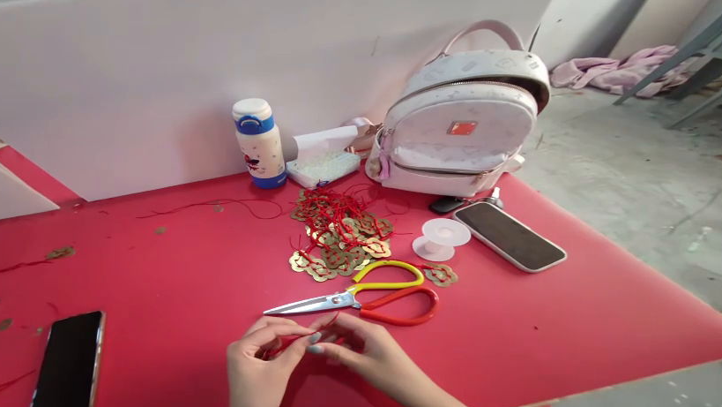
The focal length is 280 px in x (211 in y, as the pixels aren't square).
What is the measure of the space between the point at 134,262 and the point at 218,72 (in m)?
0.46

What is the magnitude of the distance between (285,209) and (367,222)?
0.510ft

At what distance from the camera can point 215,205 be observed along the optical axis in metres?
0.51

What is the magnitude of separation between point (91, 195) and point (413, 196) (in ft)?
2.23

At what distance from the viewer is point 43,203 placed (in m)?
0.43

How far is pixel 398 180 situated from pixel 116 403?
608mm

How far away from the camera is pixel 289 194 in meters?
0.55

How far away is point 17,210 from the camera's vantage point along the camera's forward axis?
0.41 meters

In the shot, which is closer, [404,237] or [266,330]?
[266,330]

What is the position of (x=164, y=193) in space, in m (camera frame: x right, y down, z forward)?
(-0.421, -0.032, 0.518)

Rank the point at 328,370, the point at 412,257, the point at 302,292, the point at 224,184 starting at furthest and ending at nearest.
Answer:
the point at 224,184
the point at 412,257
the point at 302,292
the point at 328,370

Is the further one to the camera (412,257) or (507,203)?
(507,203)

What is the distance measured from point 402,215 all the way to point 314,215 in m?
0.15

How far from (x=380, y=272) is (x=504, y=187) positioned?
342 millimetres

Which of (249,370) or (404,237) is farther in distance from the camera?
(404,237)

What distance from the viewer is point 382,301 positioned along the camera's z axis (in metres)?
0.40

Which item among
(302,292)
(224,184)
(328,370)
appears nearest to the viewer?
(328,370)

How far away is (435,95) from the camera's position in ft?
1.37

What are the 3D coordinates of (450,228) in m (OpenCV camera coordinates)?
(0.119, 0.047, 0.446)

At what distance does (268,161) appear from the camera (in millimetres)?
480

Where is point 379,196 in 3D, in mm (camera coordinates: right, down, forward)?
(30, -18, 566)

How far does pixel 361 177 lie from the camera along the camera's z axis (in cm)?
60.5

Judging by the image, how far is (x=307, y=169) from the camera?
53.7 centimetres
